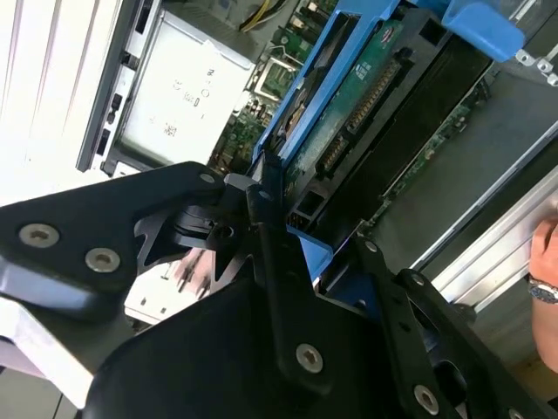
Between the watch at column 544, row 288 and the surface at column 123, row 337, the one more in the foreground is the surface at column 123, row 337.
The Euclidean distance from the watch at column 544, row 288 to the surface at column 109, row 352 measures 68.2 centimeters.
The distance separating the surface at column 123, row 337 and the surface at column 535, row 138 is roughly 34.3 centimeters.
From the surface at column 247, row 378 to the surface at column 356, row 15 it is 14.8 centimeters.
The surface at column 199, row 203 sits 11.1 centimeters from the camera.
